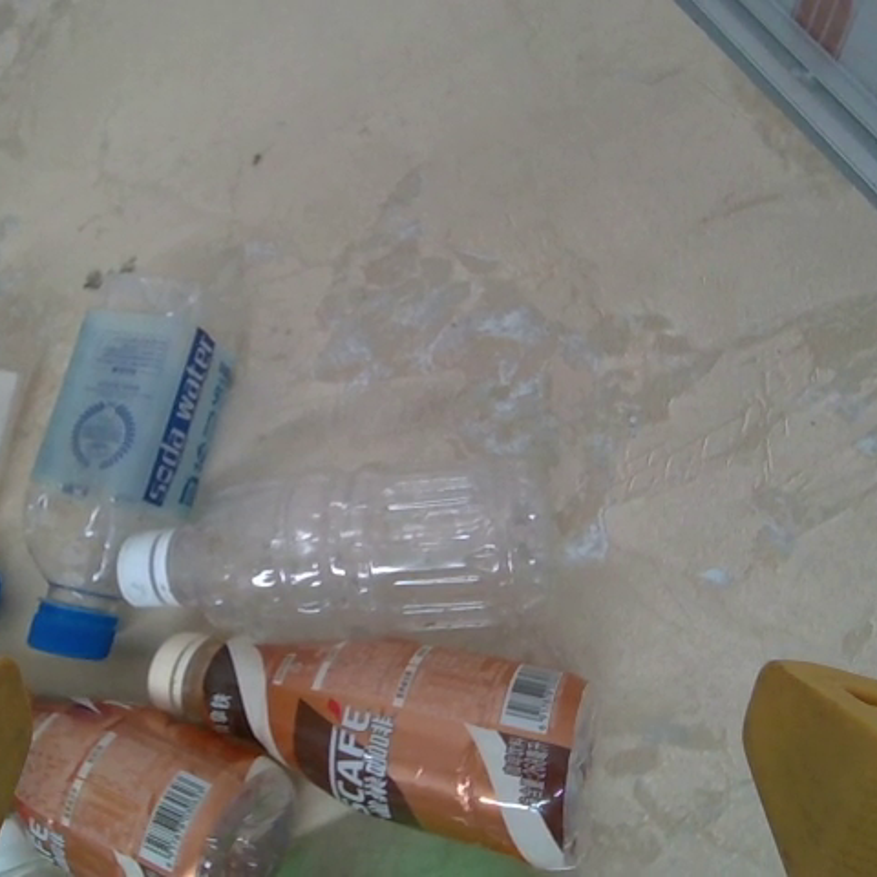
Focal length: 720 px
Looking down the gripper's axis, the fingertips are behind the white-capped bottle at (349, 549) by 5 in.
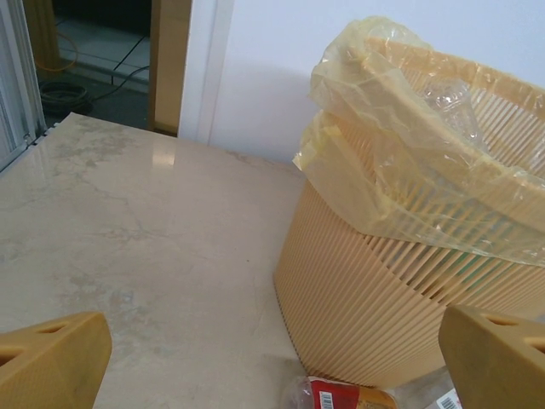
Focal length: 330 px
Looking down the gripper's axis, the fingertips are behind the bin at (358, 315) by 5 in.
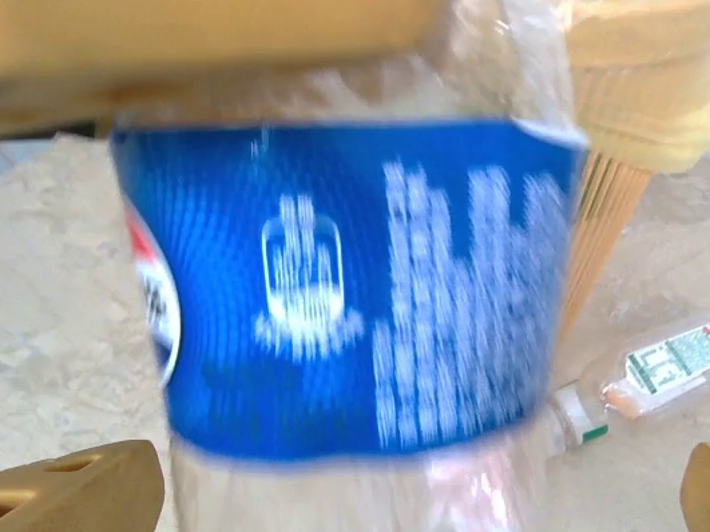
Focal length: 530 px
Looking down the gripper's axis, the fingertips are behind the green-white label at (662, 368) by 9 in.
